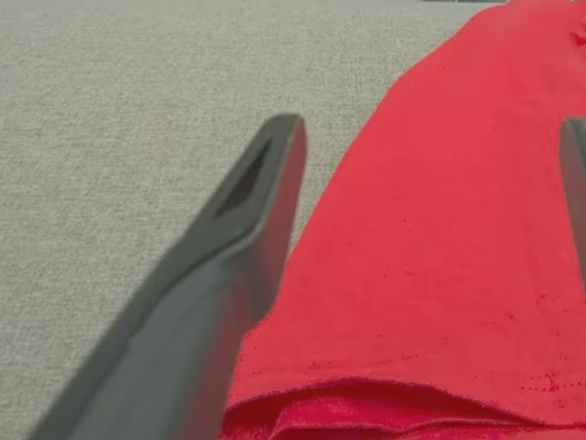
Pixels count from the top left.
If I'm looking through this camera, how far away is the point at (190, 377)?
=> around 7.3 centimeters
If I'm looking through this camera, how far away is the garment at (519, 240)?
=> around 22.9 centimeters
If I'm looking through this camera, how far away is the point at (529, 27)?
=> around 32.7 centimeters
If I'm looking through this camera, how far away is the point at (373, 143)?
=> around 27.4 centimeters
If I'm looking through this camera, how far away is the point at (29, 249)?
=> around 27.5 centimeters
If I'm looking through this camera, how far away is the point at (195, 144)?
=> around 31.2 centimeters
